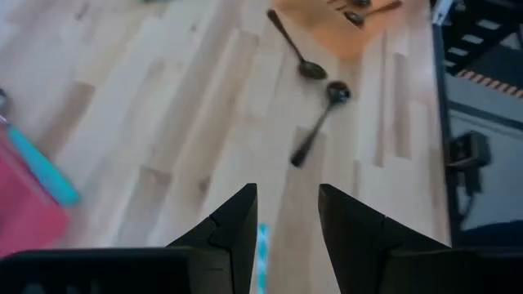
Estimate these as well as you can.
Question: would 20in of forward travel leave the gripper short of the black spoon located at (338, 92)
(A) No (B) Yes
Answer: A

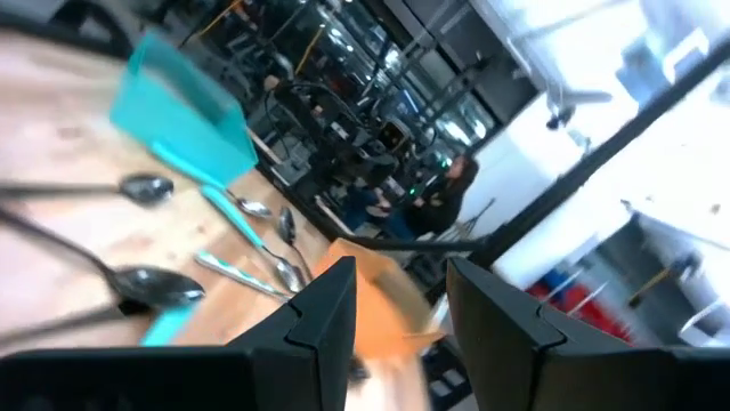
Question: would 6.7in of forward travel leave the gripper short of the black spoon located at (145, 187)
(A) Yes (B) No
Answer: A

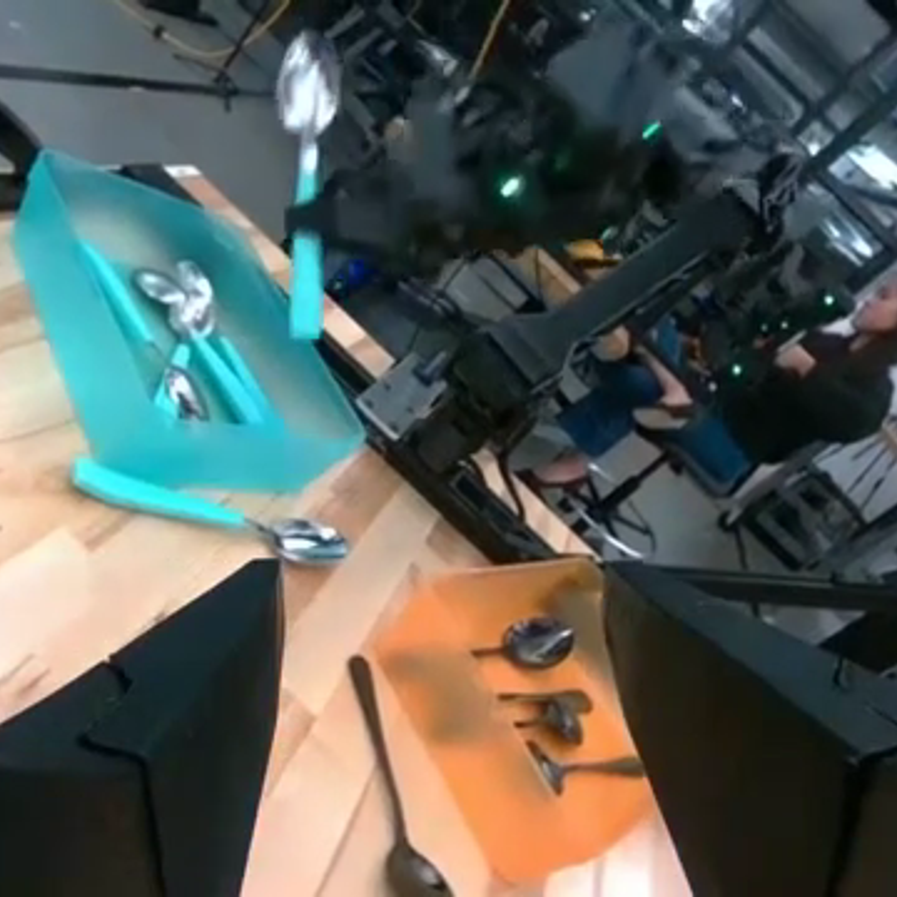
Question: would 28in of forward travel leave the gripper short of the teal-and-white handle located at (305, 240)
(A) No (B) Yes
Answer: A

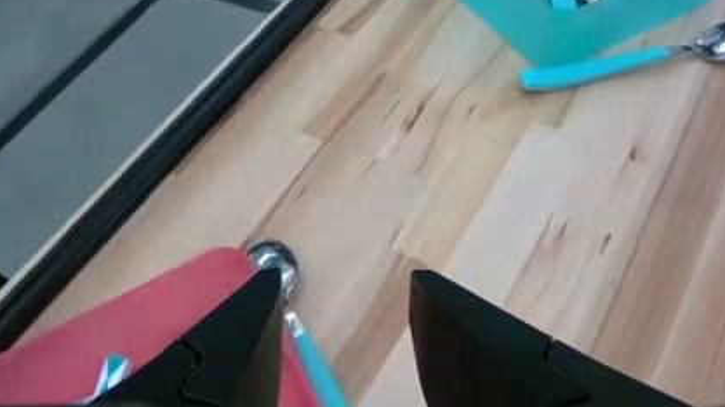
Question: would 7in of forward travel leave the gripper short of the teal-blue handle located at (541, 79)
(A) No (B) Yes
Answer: B

